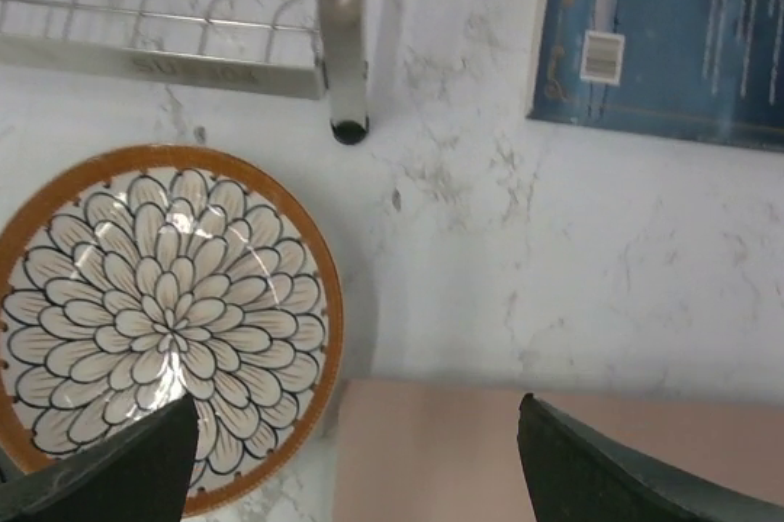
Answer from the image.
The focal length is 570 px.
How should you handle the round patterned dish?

Grip it gently by the rim and keep it level, as it looks glossy and could be breakable.

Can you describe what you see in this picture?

A plate with a petal pattern and a brown rim sits on a white marbled surface, along with a flat pink item, part of a metal wire rack and a blue item with a barcode.

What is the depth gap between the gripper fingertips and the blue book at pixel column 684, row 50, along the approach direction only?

261mm

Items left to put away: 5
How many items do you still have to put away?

5 items

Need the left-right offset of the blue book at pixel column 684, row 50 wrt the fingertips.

194mm to the right

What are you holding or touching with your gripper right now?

Nothing, as far as I can see.

